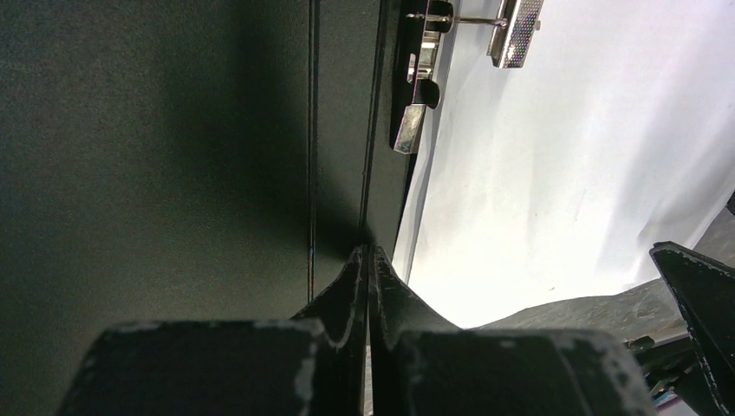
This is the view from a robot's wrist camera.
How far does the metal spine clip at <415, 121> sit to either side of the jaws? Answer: Roughly 0.016 meters right.
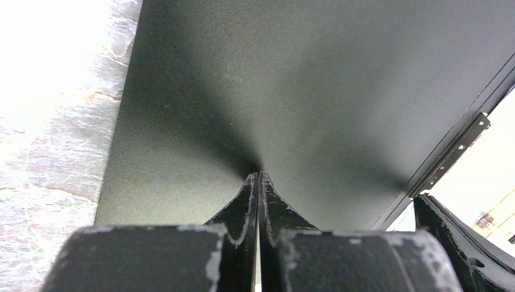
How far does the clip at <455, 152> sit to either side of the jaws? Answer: Roughly 0.179 meters right.
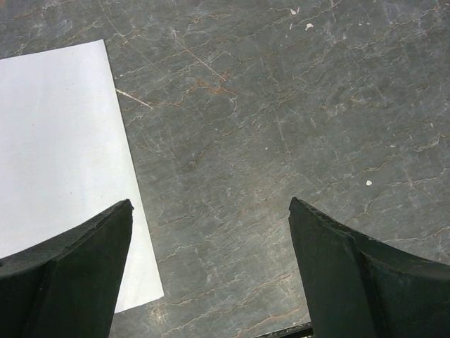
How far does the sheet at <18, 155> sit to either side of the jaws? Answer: Roughly 0.212 meters left.
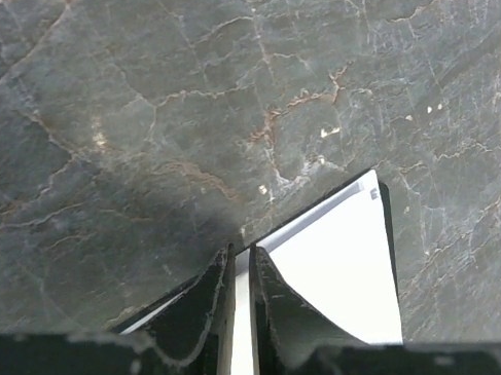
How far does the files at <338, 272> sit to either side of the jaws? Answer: Roughly 0.040 meters right.
